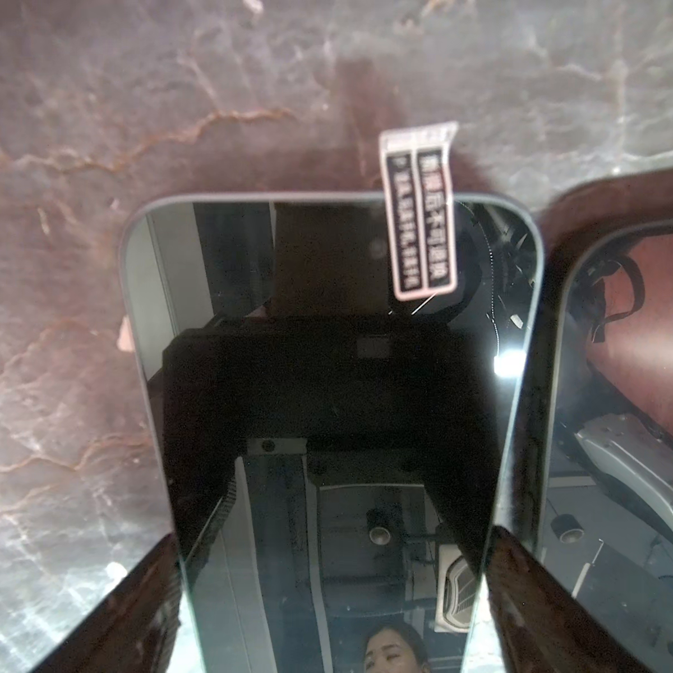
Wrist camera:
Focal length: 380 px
<question>In the wrist-mounted camera's frame, is an up or a down shift needed to point at the tag near (415, 171)?</question>
<answer>Up</answer>
<question>right shift needed to reach the tag near (415, 171)? True or false?</question>
<answer>True</answer>
<question>What advance is still needed to bring the fingertips level with the tag near (415, 171) in centimetres? A rough figure will do. Don't use digits.</question>
<answer>One centimetre</answer>
